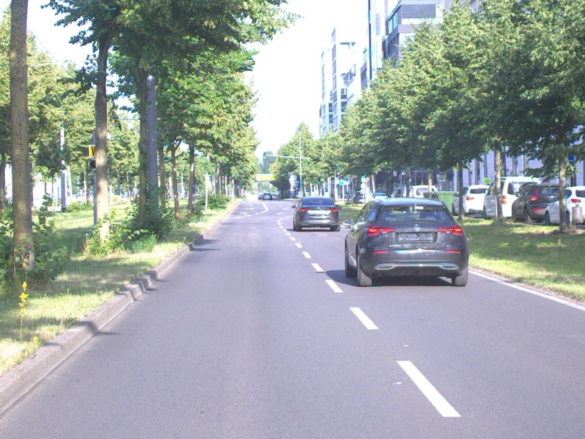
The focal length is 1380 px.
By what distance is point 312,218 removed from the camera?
5511 cm

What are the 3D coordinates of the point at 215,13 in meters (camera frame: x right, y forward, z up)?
(-1.46, 26.28, 3.90)

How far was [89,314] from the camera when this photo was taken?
1507cm

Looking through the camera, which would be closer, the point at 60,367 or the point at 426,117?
the point at 60,367

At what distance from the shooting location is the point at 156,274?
75.3 ft

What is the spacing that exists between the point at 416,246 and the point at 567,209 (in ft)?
91.9

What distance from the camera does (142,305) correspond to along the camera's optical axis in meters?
18.7

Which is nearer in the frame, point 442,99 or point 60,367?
point 60,367

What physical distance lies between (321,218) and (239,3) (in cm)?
2907

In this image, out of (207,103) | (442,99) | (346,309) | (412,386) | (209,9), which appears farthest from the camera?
(442,99)

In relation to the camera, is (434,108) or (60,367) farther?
(434,108)

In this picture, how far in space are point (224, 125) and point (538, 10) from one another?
22.6m

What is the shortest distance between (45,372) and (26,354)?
67 cm

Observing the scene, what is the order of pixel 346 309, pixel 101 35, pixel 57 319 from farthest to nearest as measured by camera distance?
1. pixel 101 35
2. pixel 346 309
3. pixel 57 319

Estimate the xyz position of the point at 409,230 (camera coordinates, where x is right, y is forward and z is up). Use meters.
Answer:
(1.79, 21.24, -0.17)

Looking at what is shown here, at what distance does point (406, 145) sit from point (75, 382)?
59505 millimetres

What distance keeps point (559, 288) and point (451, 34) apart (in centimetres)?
3834

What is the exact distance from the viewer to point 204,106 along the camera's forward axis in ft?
159

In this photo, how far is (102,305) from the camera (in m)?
16.3

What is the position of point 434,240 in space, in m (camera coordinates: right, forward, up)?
(2.15, 21.00, -0.32)

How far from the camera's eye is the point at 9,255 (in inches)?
744

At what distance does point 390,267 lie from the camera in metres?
21.2

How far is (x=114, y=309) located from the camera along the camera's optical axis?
16.1 m
